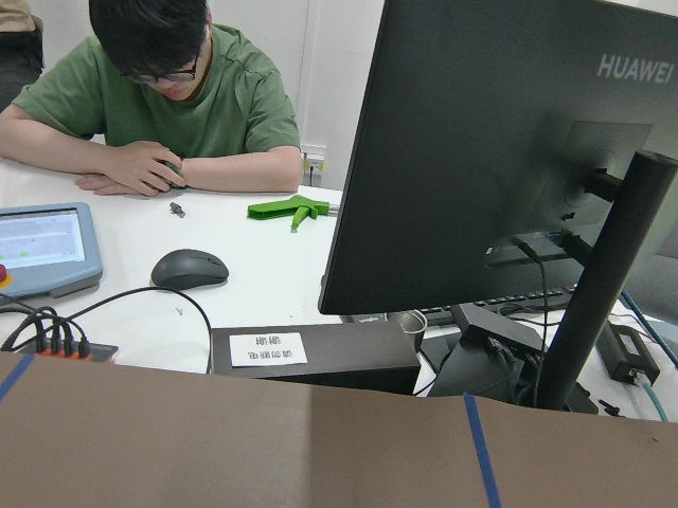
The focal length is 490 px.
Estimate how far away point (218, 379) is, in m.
0.44
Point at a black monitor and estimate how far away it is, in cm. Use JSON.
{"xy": [510, 110], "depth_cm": 41.9}
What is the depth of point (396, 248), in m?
0.47
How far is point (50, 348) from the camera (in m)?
0.54
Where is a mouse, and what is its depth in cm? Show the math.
Position in the image: (184, 269)
Edge pixels: (150, 275), (222, 262)
Size in the image = sqrt((222 - 150)**2 + (275 - 262)**2) = 73 px
True size ~ 10.3 cm
Distance from the camera = focal length * true size / size in the image = 490 * 10.3 / 73 = 69.1 cm
